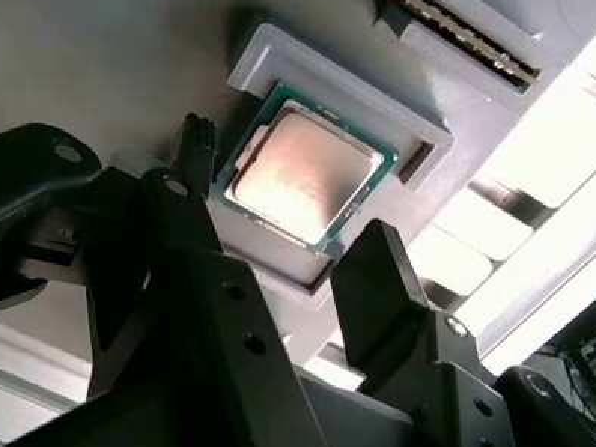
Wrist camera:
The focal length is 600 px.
### I want the depth gap: how far behind the surface at (265, 370) is the cpu seen at (306, 169)?
Options: 5cm | 8cm
8cm

### Say how much deeper the surface at (304, 63) sits than the surface at (243, 292).
Options: 10cm | 5cm | 3cm
5cm

### distance the cpu seen at (306, 169) and the surface at (243, 292)
Options: 5cm | 7cm
7cm

### Please tell me whether the surface at (5, 370) or the surface at (298, 112) is farther from the camera.
Options: the surface at (298, 112) | the surface at (5, 370)
the surface at (5, 370)

### Report the depth value at the surface at (303, 377).
Options: 3cm | 9cm | 5cm
9cm

